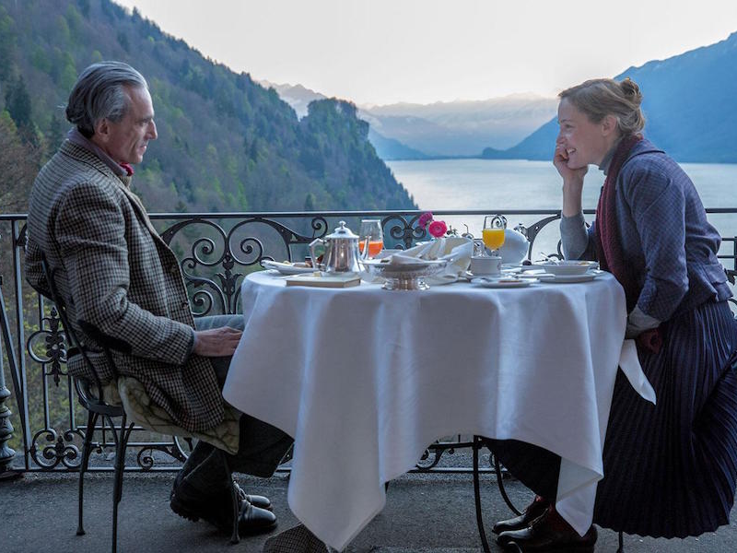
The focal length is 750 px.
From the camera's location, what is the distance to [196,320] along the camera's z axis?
2.37 m

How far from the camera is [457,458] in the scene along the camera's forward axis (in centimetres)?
328

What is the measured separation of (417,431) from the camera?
5.67ft

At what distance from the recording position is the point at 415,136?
934cm

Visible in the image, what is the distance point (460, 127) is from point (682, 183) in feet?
24.0

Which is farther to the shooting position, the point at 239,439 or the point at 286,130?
the point at 286,130

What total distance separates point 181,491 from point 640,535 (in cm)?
140

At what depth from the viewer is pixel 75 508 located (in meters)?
2.72

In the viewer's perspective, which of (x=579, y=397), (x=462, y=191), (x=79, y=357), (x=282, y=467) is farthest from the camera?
(x=462, y=191)

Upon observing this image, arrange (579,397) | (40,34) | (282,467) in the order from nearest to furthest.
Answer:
1. (579,397)
2. (282,467)
3. (40,34)

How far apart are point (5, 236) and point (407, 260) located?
14.8m

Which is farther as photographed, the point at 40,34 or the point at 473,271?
the point at 40,34

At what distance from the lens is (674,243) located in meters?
1.92

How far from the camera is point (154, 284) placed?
2.00 metres

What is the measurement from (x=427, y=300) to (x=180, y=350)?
27.4 inches

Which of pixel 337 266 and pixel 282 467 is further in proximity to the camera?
pixel 282 467

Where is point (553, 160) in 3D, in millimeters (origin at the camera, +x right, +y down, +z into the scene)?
(579, -362, 2352)

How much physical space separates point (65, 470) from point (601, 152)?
2.40 m

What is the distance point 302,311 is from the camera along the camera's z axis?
5.82ft

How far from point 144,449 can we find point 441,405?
5.81 ft

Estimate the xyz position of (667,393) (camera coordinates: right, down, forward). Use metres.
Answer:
(0.80, 0.31, 2.02)

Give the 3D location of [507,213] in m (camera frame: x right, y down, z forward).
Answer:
(0.55, -0.25, 3.00)

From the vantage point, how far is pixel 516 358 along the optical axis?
1.74 meters
